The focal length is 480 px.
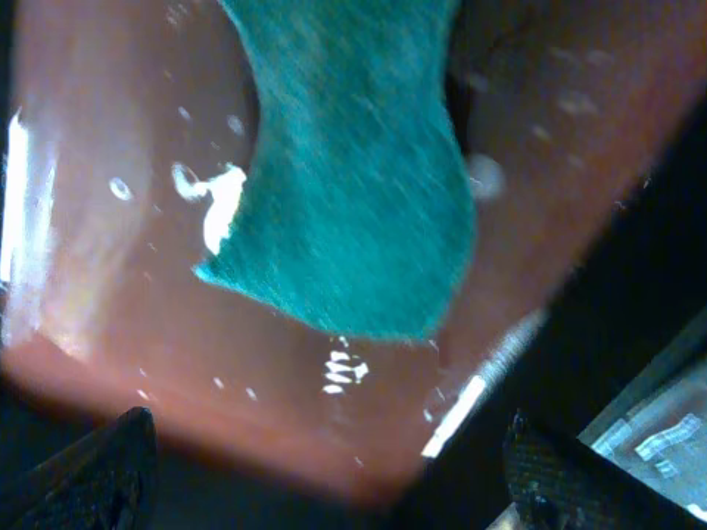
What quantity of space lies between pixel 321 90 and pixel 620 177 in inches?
3.61

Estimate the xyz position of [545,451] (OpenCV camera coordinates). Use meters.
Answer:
(0.033, 0.032, 0.083)

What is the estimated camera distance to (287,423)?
7.40 inches

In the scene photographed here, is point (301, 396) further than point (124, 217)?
Yes

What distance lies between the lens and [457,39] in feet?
0.40

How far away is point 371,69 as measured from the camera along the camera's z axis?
0.318ft

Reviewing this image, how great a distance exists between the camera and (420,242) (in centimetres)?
11.7

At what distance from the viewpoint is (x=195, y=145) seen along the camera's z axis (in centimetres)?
13.6

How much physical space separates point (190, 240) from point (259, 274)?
0.04 metres

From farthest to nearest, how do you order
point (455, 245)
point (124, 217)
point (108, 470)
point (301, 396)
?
point (301, 396), point (124, 217), point (455, 245), point (108, 470)

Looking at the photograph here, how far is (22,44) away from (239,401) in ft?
0.44

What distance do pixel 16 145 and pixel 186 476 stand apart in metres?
0.14

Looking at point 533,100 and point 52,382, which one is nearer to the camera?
point 533,100

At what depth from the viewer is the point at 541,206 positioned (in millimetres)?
143

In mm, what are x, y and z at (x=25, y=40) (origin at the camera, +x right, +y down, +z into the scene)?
(-87, -60, 122)

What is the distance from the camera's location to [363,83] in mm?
98

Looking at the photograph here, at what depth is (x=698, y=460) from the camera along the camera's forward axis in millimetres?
186

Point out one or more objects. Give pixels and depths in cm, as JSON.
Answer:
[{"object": "green sponge", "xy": [351, 177], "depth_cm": 10.8}]
